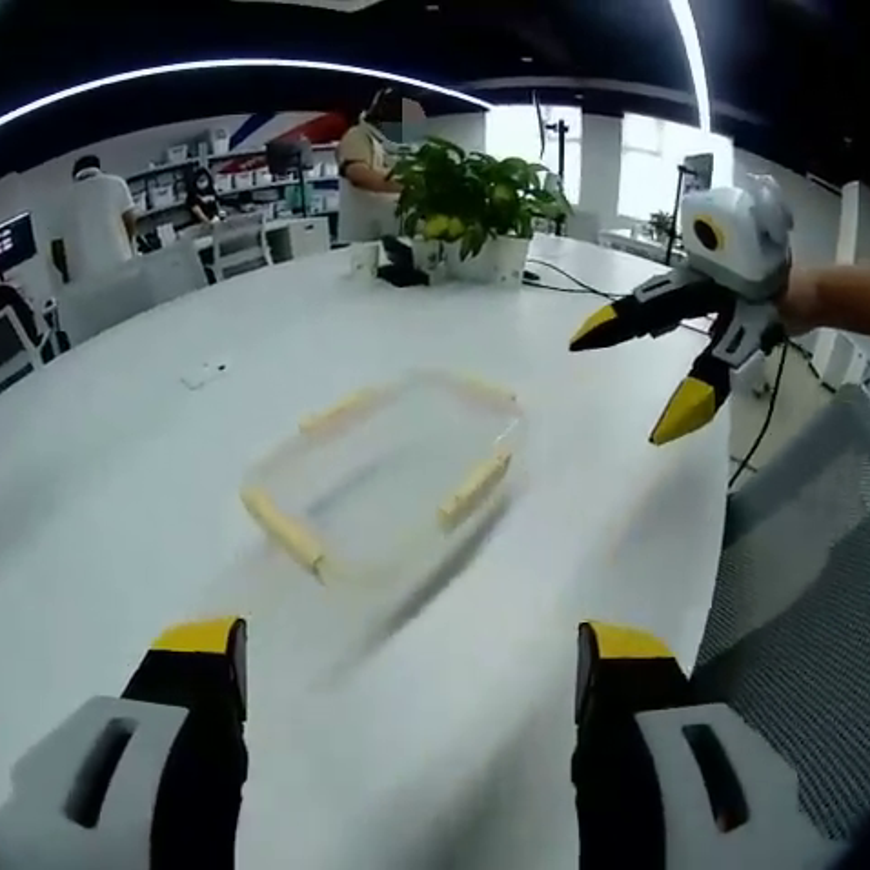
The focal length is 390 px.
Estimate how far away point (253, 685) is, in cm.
17.1
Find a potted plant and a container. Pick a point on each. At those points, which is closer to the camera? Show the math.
Potted plant: pixel (479, 204), depth ~ 65.4 cm
Container: pixel (390, 479), depth ~ 30.5 cm
Depths: 30.5 < 65.4
Answer: container
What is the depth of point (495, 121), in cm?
432.7
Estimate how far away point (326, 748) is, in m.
0.147
